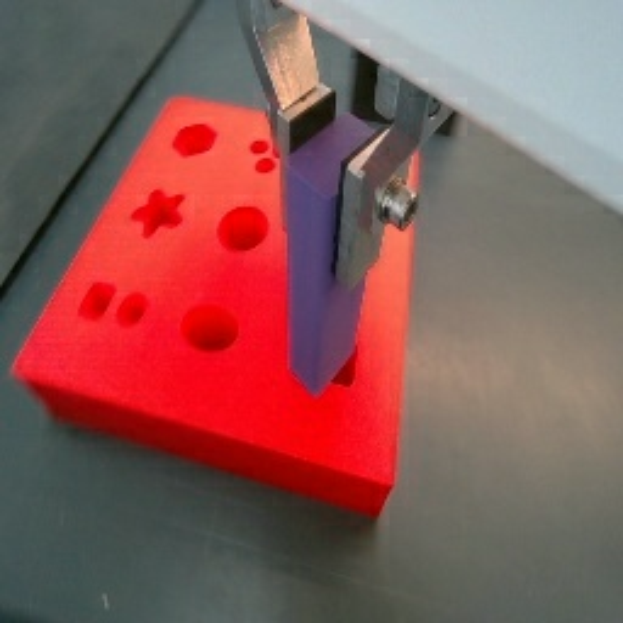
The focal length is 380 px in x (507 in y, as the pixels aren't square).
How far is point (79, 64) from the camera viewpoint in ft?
1.28

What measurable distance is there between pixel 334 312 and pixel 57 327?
0.18m

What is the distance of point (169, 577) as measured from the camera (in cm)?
22.0

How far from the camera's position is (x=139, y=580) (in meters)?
0.22

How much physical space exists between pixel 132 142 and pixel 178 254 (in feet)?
0.65

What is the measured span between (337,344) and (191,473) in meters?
0.13

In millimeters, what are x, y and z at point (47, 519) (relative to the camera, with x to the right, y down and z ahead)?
(-159, 95, 233)

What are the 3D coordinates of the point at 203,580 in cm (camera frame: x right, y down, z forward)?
(-5.9, 11.6, 22.0)

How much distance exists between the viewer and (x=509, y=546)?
0.759 feet

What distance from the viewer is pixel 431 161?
39.8 centimetres

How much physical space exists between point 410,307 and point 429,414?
0.234 ft

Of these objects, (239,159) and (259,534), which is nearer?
(259,534)

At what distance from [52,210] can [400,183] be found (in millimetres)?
360

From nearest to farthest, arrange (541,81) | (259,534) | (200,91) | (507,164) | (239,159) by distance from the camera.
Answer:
(541,81)
(259,534)
(239,159)
(507,164)
(200,91)

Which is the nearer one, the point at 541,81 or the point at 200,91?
the point at 541,81

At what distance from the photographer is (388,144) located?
0.11 metres

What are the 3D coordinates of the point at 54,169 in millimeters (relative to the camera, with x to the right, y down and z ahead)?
(-235, -103, 356)

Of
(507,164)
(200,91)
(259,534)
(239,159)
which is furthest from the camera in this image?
(200,91)

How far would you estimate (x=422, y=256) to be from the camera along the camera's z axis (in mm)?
337

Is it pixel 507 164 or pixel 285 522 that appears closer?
pixel 285 522

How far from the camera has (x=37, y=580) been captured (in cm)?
21.8

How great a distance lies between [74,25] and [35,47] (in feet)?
0.17

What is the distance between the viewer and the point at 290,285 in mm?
159
